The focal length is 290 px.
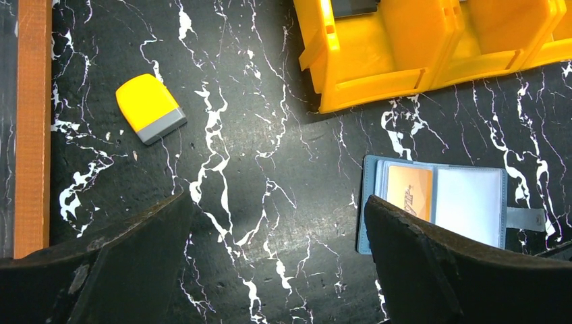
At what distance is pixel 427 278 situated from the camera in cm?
8.6

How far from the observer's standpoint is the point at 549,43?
318 mm

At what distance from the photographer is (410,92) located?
0.294 metres

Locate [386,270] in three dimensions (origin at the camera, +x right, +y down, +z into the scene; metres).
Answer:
(0.043, 0.043, 0.119)

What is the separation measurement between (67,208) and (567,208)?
0.564 meters

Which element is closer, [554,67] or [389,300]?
[389,300]

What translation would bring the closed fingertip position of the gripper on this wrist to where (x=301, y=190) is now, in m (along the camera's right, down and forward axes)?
(0.023, 0.008, 0.146)

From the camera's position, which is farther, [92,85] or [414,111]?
[414,111]

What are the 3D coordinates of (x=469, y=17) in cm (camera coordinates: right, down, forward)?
(22.9, -18.0, 35.0)

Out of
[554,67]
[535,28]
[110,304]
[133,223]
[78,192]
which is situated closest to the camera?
[110,304]

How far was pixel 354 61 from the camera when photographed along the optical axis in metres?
0.314

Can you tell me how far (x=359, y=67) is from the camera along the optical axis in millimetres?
314

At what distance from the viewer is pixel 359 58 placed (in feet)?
1.034

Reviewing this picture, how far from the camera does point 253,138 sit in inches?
11.35

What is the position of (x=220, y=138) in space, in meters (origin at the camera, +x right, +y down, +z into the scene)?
(-0.058, -0.025, 0.281)

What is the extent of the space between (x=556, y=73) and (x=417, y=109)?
0.719 ft

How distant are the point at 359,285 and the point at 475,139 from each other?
0.221m

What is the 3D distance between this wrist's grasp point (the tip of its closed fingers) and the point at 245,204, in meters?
0.139

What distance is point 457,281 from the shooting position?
0.233 ft

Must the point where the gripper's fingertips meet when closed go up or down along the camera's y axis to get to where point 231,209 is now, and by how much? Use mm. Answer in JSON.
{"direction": "down", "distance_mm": 25}

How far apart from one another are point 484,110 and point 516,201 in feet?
0.387

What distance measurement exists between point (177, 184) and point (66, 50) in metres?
0.155

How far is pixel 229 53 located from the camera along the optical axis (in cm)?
28.8

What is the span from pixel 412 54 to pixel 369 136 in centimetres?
9.2

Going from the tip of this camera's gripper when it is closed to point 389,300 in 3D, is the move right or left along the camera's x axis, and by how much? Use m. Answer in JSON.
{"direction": "right", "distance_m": 0.046}

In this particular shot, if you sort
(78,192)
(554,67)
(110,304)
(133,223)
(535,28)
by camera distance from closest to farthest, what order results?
1. (110,304)
2. (133,223)
3. (78,192)
4. (535,28)
5. (554,67)

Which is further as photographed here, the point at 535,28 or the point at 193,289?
the point at 535,28
